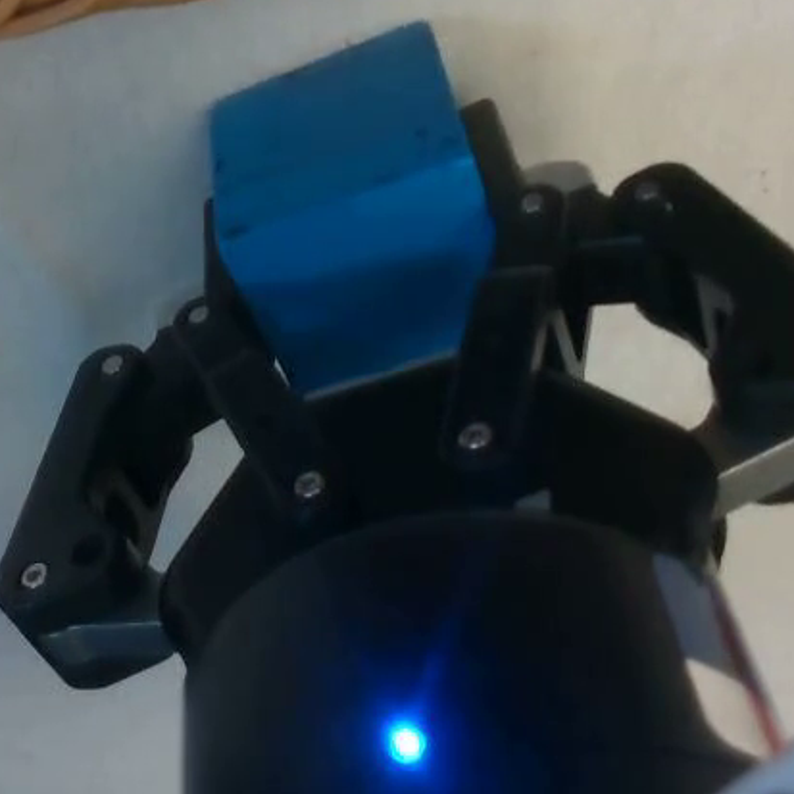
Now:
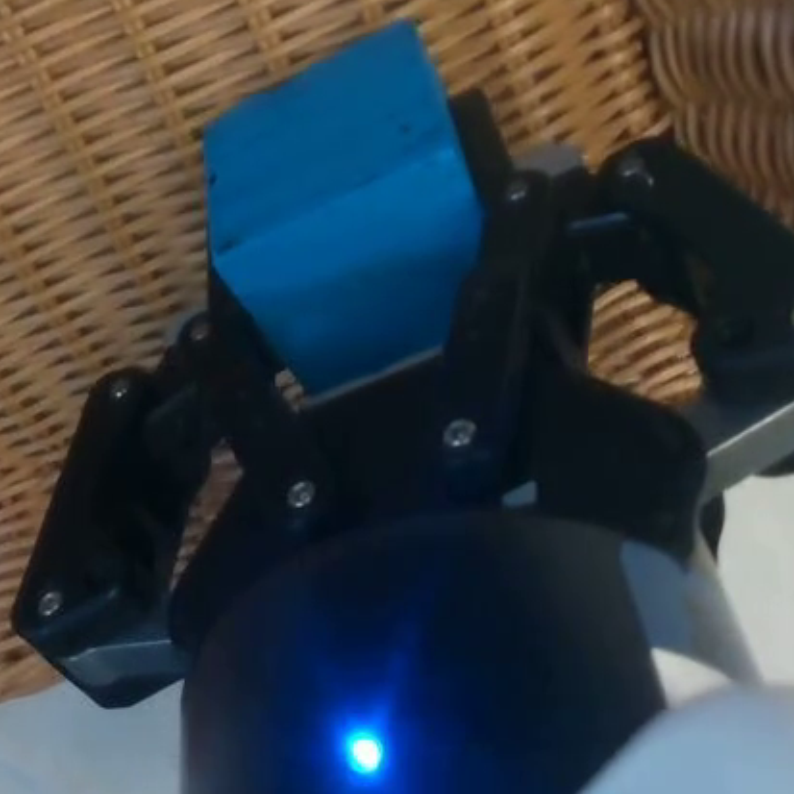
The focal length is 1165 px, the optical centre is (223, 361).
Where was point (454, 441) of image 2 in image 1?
moved
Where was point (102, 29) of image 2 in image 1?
out of view
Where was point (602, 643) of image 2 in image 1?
on the gripper
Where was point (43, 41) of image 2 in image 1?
out of view
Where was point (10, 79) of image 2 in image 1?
out of view
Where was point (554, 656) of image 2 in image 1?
on the gripper
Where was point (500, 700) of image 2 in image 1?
on the gripper
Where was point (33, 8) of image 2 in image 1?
out of view
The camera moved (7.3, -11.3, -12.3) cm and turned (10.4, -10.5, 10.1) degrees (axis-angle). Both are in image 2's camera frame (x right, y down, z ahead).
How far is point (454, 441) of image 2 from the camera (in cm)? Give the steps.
In image 1: it moved, so can't triangulate
Depth ≈ 14.0 cm
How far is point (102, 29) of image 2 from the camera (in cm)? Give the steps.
In image 1: out of view, so can't triangulate
Depth ≈ 26.0 cm
